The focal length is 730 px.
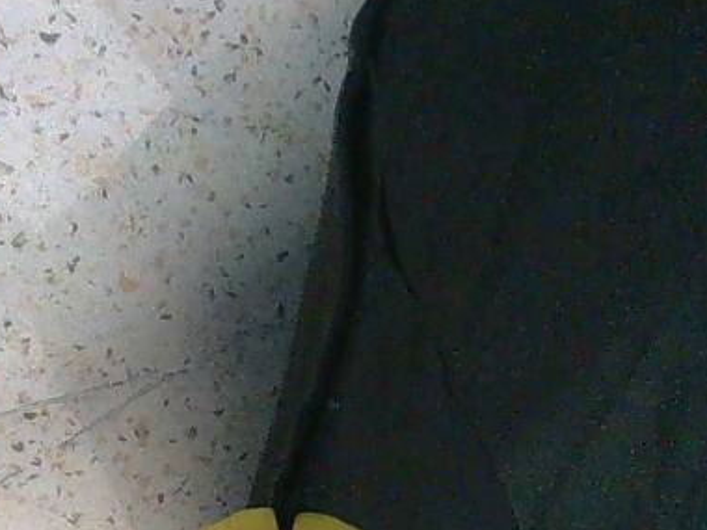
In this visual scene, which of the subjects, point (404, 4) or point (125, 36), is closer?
point (125, 36)

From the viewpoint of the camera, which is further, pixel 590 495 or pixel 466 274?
pixel 590 495

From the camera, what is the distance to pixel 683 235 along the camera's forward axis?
0.272 metres

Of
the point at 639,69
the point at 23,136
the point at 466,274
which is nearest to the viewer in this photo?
the point at 23,136

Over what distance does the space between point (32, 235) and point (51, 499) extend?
0.219ft

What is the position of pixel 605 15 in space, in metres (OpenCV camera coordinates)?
(0.076, -0.076, 0.232)

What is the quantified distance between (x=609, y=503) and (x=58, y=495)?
0.204m

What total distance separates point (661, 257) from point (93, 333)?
0.198 meters

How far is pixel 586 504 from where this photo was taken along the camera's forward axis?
274 mm

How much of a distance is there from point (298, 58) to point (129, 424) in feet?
0.341

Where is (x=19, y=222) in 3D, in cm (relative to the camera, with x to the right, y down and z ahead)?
(-7.5, -1.0, 15.6)

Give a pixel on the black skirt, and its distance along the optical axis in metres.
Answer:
[572,216], 0.240 metres

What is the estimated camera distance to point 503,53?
215 millimetres

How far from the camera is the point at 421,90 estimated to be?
0.666 feet

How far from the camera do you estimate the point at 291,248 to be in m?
0.197

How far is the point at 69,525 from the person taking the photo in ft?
0.574

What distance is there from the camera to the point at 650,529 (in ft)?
0.976

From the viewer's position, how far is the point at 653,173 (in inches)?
10.15
